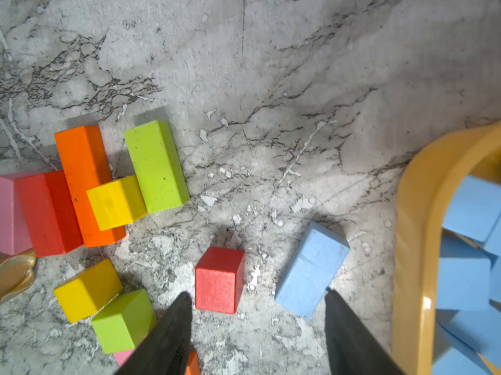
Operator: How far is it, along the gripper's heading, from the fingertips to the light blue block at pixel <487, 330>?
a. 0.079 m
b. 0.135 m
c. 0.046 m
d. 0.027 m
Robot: d. 0.027 m
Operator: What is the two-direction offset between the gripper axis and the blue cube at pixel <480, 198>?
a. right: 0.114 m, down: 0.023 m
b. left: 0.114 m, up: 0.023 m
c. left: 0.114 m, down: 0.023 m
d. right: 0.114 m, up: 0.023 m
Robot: d. right: 0.114 m, up: 0.023 m
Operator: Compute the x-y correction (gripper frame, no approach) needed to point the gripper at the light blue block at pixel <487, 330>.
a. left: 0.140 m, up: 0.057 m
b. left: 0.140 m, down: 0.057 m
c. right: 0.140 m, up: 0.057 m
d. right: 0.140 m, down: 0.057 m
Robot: d. right: 0.140 m, down: 0.057 m
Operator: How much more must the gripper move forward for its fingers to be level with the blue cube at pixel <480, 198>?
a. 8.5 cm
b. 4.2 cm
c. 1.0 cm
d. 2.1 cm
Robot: b. 4.2 cm
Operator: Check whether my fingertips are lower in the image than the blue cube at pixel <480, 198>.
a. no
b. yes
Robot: b. yes
